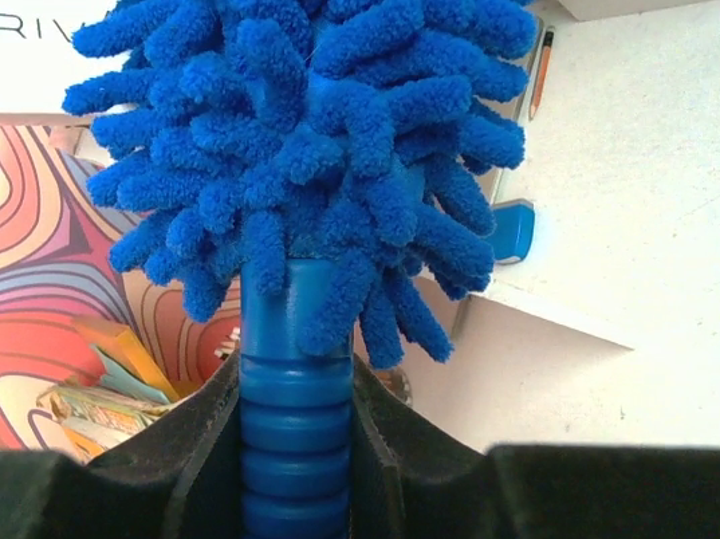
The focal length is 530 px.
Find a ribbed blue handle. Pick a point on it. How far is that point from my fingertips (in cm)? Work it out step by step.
Where the fingertips would meet: at (294, 363), depth ≈ 14.9 cm
Ribbed blue handle: at (295, 394), depth ≈ 10.0 cm
Ahead = object depth − fingertip depth = 10.0 − 14.9 = -4.9 cm
Right of the fingertips ≈ 0.1 cm
Down from the fingertips ≈ 0.0 cm
Straight-line distance = √(ahead² + right² + down²) = √((-4.9)² + 0.1² + 0.0²) = 4.9 cm
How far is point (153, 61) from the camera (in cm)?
9.5
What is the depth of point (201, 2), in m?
0.092
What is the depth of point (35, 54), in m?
0.117
